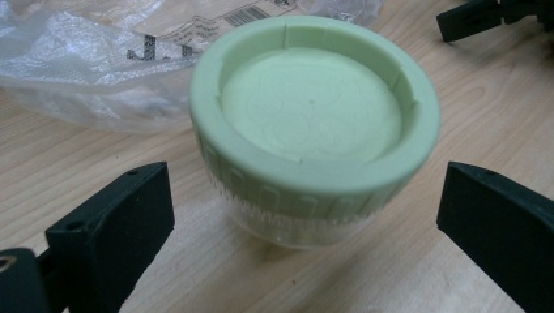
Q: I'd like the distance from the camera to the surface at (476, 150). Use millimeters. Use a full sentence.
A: The surface at (476, 150) sits 204 millimeters from the camera.
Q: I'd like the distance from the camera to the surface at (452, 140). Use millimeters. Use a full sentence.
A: The surface at (452, 140) sits 208 millimeters from the camera.
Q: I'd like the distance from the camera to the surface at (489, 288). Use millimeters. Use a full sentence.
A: The surface at (489, 288) sits 158 millimeters from the camera.
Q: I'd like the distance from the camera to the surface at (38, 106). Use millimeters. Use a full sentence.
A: The surface at (38, 106) sits 169 millimeters from the camera.
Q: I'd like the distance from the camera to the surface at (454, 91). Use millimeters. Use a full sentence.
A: The surface at (454, 91) sits 236 millimeters from the camera.
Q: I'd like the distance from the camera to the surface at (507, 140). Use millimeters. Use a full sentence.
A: The surface at (507, 140) sits 209 millimeters from the camera.
